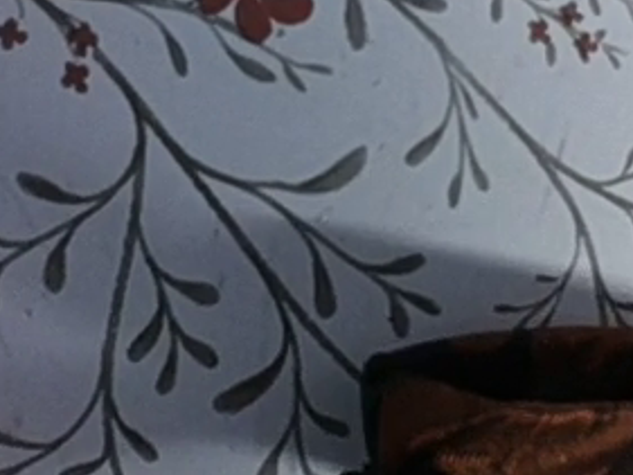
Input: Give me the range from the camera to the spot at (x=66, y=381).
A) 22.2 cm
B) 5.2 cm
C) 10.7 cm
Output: C)
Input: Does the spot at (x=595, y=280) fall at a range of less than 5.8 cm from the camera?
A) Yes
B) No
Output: B)
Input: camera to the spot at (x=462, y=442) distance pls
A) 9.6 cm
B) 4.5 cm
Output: A)
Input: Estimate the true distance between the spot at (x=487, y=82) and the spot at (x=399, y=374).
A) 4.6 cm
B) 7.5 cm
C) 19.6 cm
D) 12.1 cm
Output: A)
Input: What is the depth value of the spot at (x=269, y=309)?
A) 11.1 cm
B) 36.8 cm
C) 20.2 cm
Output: A)
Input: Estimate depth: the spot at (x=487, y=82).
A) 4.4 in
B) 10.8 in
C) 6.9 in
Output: A)
